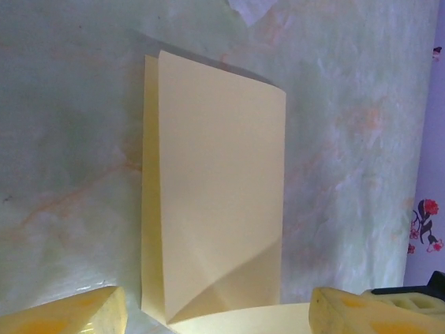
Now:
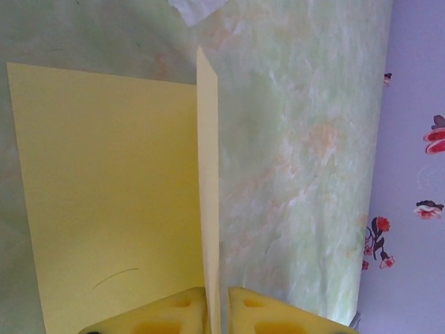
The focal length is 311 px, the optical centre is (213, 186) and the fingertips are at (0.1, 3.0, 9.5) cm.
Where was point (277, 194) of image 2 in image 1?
[325, 179]
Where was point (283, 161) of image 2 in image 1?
[330, 146]
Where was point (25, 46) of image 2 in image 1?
[123, 61]
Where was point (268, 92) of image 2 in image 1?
[316, 80]
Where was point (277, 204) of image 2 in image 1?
[325, 189]
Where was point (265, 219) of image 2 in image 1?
[314, 203]
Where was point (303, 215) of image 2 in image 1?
[349, 199]
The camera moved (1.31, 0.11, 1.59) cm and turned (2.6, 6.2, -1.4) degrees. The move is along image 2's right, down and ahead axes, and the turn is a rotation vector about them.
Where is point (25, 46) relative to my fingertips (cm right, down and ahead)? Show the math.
In image 1: (123, 61)
Lens distortion: small
Without the rotation = (123, 61) rotated by (-2.6, -6.2, 1.4) degrees = (90, 70)
Parallax in x = 90 − 25 = 65 px
Pixels from centre = 90 − 213 = -123 px
Depth = (focal length × move right − pixels from centre × move ahead) / parallax = (311 × 1.31 − (-123) × 1.59) / 65 = (407.41 − (-195.57)) / 65 = 602.98 / 65 = 9.3 cm
Right of the camera = (x − centre x) × depth / focal length = (25 − 213) × 9.3 / 311 = -5.6 cm
Down from the camera = (y − centre y) × depth / focal length = (46 − 186) × 9.3 / 311 = -4.2 cm
Offset = (right, down, depth) − fingertips = (-5.6, -4.2, 9.3) − (0.1, 3.0, 9.5) = (-5.7, -7.2, -0.2) cm
Between the fingers? no
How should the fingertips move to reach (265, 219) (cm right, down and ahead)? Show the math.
In image 1: (314, 203)
Lens distortion: small
Without the rotation = (314, 203) rotated by (-2.6, -6.2, 1.4) degrees = (278, 219)
Parallax in x = 278 − 265 = 13 px
Pixels from centre = 278 − 213 = 65 px
Depth = (focal length × move right − pixels from centre × move ahead) / parallax = (311 × 1.31 − 65 × 1.59) / 13 = (407.41 − 103.35) / 13 = 304.06 / 13 = 23.4 cm
Right of the camera = (x − centre x) × depth / focal length = (265 − 213) × 23.4 / 311 = 3.9 cm
Down from the camera = (y − centre y) × depth / focal length = (219 − 186) × 23.4 / 311 = 2.5 cm
Offset = (right, down, depth) − fingertips = (3.9, 2.5, 23.4) − (0.1, 3.0, 9.5) = (3.8, -0.5, 13.9) cm
Between the fingers? no
